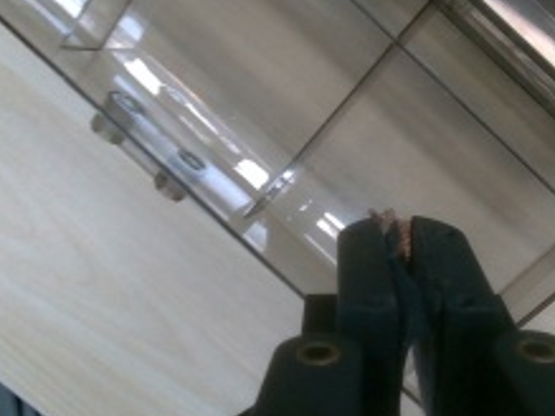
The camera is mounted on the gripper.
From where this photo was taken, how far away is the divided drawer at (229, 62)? approximately 0.200 m
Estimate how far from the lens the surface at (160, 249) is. approximately 0.215 m
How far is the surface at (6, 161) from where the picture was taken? approximately 0.221 m
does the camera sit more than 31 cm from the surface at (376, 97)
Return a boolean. false
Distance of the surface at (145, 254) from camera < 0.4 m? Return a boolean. true
